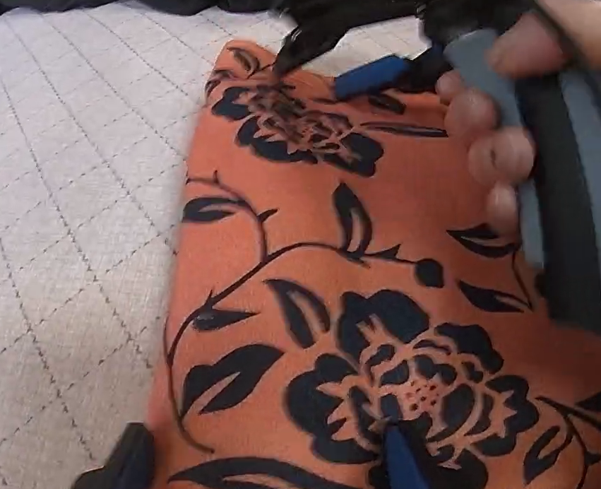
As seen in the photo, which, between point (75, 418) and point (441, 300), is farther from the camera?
point (441, 300)

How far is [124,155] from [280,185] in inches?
4.20

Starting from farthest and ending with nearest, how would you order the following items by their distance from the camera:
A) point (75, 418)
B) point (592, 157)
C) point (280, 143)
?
point (280, 143)
point (75, 418)
point (592, 157)

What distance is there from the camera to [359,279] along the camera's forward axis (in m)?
0.153

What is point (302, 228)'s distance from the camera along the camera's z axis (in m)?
0.160

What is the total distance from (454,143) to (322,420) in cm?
14.8

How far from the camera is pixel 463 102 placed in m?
0.142

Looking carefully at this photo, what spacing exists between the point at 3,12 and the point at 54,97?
31.8 cm

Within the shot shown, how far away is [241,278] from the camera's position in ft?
0.478

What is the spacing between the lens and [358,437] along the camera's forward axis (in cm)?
11.6

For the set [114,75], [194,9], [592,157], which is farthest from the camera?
[194,9]

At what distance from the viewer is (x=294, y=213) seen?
0.538 ft

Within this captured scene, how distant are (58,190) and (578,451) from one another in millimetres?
263

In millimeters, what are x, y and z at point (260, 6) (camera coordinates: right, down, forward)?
(-31, -217, 349)

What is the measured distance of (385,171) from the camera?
0.188 m

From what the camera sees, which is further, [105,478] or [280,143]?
[280,143]

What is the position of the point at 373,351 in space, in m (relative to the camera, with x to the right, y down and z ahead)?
(0.024, 0.034, 0.136)

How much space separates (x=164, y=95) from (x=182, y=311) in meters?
0.184

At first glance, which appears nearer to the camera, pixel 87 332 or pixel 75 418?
pixel 75 418

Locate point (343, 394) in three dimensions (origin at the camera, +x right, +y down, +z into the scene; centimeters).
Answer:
(1.3, 4.5, 12.4)

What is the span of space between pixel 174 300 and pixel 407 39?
1.073ft

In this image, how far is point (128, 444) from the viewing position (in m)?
0.095

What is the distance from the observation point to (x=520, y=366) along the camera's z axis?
136mm
